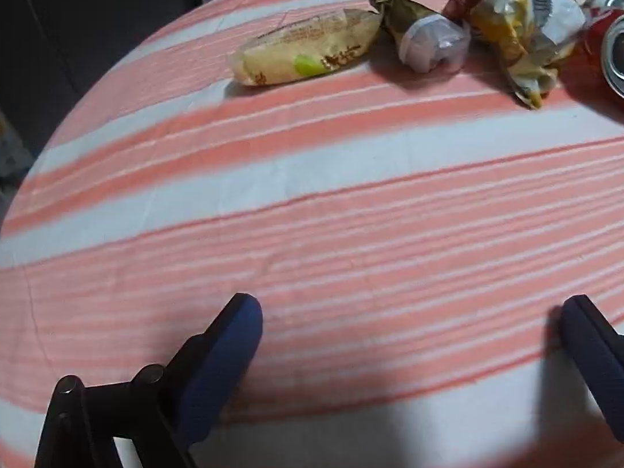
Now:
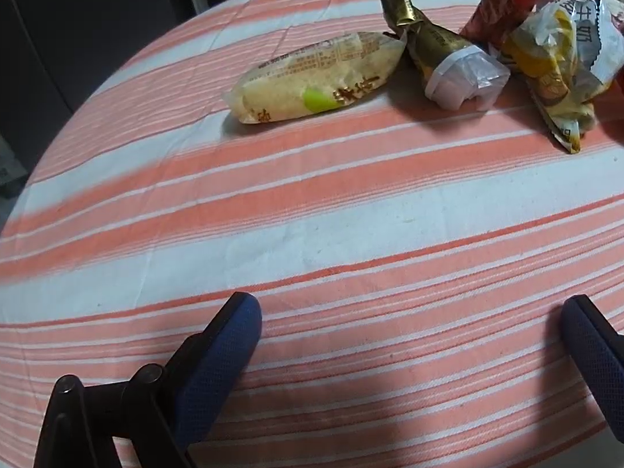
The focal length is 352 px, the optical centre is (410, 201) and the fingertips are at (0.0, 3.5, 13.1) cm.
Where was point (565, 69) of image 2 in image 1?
[522, 33]
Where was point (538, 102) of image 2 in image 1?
[502, 66]
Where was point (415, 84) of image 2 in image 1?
[392, 51]
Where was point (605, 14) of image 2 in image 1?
out of view
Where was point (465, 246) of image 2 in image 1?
[425, 177]
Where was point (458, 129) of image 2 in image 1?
[428, 88]
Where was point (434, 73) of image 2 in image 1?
[404, 38]
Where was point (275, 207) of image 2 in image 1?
[265, 150]
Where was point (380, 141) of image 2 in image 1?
[359, 98]
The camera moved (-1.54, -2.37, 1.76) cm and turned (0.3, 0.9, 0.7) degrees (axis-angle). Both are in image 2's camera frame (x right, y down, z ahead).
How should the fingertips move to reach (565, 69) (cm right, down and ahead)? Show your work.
Same point in image 1: (522, 33)
Lens distortion: too large to triangulate
Depth by eye ~ 13.0 cm
Right of the camera ~ 6.5 cm
Down from the camera ~ -5.5 cm
From the fingertips = (right, down, depth) - fingertips = (6.5, -5.5, 13.0) - (0.0, 3.5, 13.1) = (6.5, -9.0, -0.1) cm
Would closing now pinch that exact spot? no
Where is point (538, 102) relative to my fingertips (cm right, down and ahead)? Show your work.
Same point in image 1: (502, 66)
Lens distortion: noticeable, but triangulation still works here
With the camera's turn undone = (502, 66) rotated by (-0.3, -0.9, -0.7) degrees = (494, 68)
Disparity in x = 494 - 538 = -44 px
Pixels from centre = 494 - 410 = 84 px
Depth = (focal length * move right - pixels from centre * move ahead) / disparity = (352 * (-1.54) - 84 * 1.76) / (-44) = (-542.08 - 147.84) / (-44) = -689.92 / (-44) = 15.7 cm
Right of the camera ~ 6.2 cm
Down from the camera ~ -4.8 cm
From the fingertips = (right, down, depth) - fingertips = (6.2, -4.8, 15.7) - (0.0, 3.5, 13.1) = (6.2, -8.3, 2.6) cm
Would closing now pinch that exact spot? no
